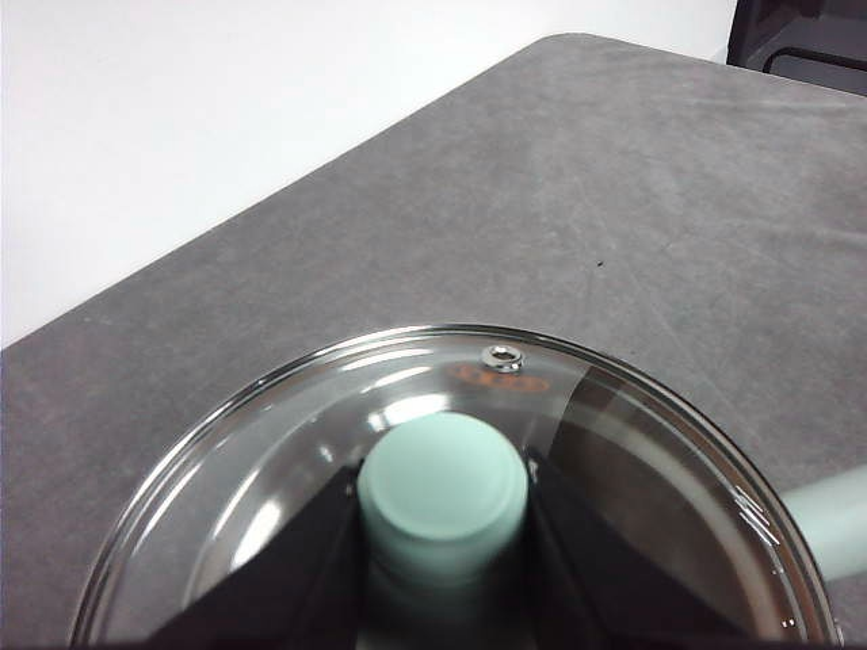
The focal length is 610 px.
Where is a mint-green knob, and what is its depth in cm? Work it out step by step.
Location: (443, 480)
Opposite edges: (430, 414), (460, 584)
Size in the image = sqrt((460 - 430)^2 + (584 - 414)^2) = 173 px
Actual size: about 3.0 cm
Depth = focal length * actual size / size in the image = 610 * 3.0 / 173 = 10.6 cm
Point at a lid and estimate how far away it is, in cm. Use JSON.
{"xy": [660, 473], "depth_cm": 16.1}
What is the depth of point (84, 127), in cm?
42.2
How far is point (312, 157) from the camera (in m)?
0.578
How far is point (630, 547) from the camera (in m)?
0.084
